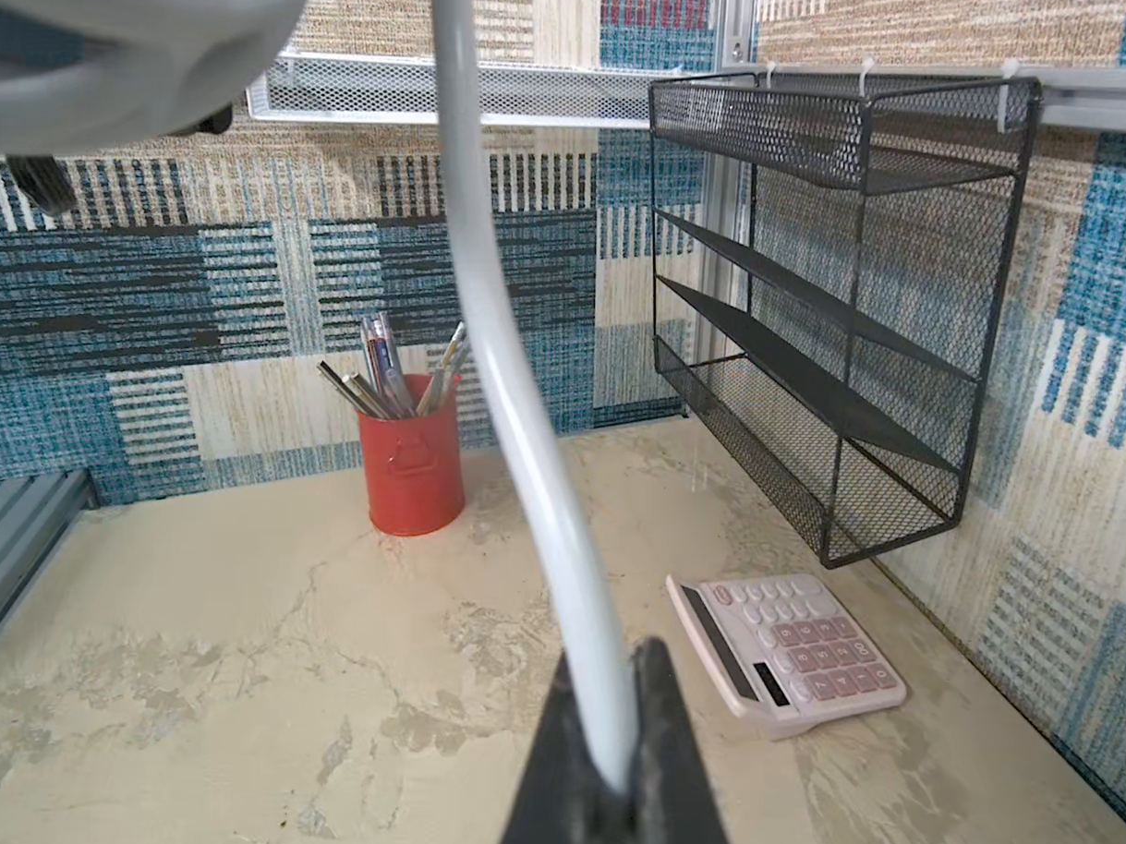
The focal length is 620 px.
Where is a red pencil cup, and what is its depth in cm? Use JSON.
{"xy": [410, 449], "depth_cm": 56.1}
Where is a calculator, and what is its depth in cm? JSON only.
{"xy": [793, 660], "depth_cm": 44.4}
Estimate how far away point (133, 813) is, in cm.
36.8
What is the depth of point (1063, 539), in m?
0.420
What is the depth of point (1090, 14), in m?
0.369
